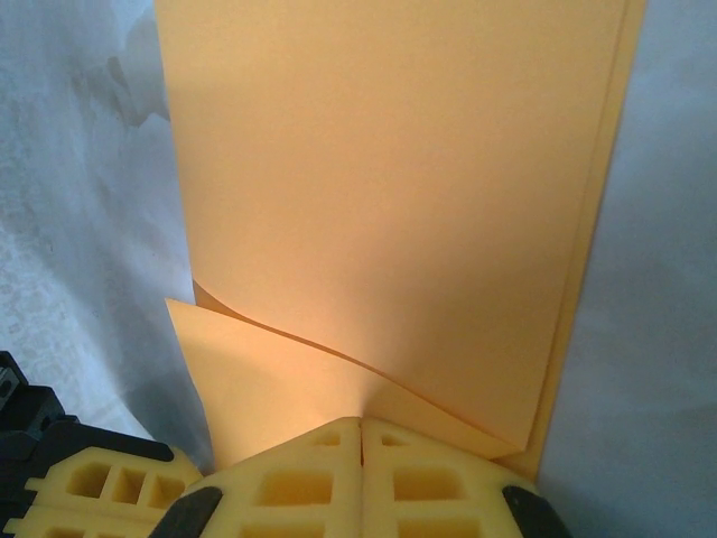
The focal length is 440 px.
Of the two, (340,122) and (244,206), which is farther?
(244,206)

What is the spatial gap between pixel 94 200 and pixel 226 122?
104 millimetres

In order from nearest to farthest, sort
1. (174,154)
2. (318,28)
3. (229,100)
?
(318,28)
(229,100)
(174,154)

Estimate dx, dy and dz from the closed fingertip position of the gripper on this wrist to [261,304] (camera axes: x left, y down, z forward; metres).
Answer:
(0.024, -0.028, 0.014)

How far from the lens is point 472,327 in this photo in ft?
0.23

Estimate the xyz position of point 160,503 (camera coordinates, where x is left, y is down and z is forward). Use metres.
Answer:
(0.065, 0.076, 0.144)

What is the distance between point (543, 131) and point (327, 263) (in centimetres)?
4.7

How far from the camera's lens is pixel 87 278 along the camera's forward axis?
0.20m

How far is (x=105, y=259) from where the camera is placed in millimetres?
180

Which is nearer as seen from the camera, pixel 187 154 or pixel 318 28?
pixel 318 28

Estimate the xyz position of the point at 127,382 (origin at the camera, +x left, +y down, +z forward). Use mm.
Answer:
(106, 50, 201)

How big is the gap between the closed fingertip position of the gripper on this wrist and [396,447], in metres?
0.02

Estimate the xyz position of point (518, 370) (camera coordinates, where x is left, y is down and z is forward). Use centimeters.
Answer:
(-2.4, 1.4, 6.6)

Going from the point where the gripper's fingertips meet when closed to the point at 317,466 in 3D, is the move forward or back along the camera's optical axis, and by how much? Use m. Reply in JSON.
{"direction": "back", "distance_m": 0.023}

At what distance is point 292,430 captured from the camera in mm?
111

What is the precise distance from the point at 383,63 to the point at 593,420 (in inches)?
2.39

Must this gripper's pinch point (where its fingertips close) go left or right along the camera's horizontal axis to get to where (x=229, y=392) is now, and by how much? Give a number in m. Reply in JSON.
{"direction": "left", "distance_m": 0.039}

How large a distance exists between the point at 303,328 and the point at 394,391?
2.6 cm

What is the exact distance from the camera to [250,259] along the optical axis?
0.11 meters

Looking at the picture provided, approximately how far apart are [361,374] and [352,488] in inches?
1.07

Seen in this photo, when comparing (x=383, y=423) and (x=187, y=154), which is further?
(x=187, y=154)

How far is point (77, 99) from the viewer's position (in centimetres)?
16.0

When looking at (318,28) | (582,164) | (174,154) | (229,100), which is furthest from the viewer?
(174,154)

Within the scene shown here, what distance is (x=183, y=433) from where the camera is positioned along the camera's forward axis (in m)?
0.17

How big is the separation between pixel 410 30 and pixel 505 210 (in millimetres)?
30

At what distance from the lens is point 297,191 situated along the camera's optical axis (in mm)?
89

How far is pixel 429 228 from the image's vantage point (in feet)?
0.23
